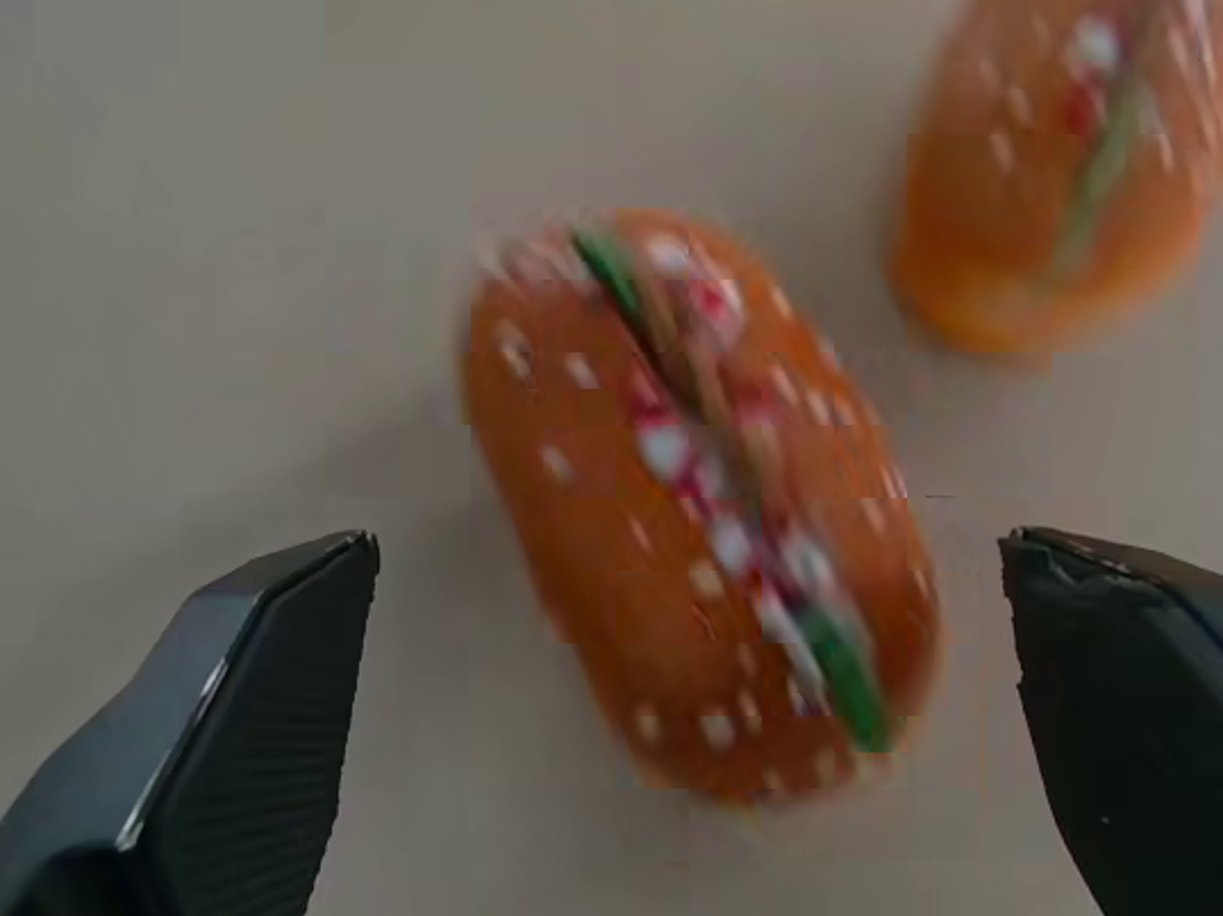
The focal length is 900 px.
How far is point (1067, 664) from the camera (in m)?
0.085
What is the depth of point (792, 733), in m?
0.101
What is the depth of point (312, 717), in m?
0.079
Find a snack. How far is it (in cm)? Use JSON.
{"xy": [689, 460], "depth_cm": 9.5}
